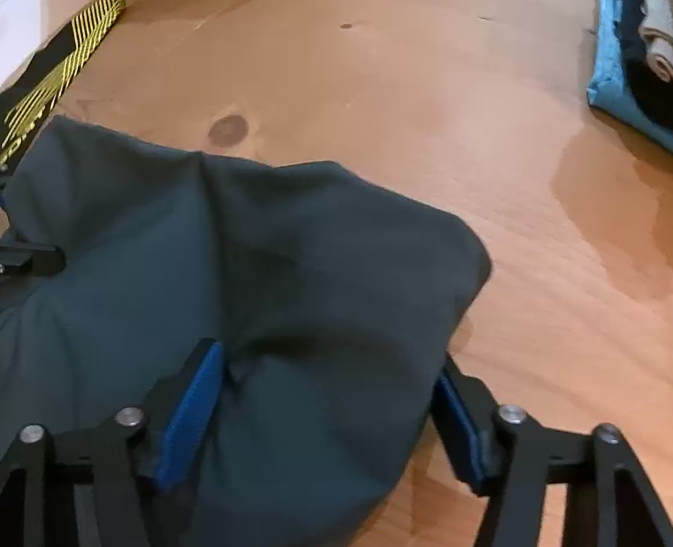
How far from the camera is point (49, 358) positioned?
12.9 cm

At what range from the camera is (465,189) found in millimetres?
173

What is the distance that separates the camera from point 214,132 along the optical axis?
22.8cm

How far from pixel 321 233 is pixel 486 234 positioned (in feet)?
0.283

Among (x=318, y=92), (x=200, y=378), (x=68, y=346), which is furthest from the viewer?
(x=318, y=92)

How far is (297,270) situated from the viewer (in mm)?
119

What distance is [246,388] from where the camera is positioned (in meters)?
0.112

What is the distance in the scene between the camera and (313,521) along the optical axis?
3.53 inches

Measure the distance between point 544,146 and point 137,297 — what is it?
224 mm

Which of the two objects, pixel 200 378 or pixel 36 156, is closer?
pixel 200 378

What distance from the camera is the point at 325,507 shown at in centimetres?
9.1

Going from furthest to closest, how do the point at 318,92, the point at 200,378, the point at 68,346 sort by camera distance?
the point at 318,92, the point at 68,346, the point at 200,378

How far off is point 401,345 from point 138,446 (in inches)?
2.89

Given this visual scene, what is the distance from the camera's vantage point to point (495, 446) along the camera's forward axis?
0.070 meters

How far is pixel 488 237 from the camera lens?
0.526ft

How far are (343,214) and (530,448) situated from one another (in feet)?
0.295

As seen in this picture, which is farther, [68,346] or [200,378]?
[68,346]

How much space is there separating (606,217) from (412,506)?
0.542 feet

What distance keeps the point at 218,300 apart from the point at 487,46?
0.257 m

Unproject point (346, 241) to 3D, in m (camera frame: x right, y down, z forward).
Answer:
(0.003, -0.010, 0.116)

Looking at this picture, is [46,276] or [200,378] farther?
[46,276]

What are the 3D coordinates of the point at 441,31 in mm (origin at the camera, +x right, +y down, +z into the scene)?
(87, -191, 234)

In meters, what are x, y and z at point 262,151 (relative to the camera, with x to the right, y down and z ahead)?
(-0.045, -0.075, 0.210)
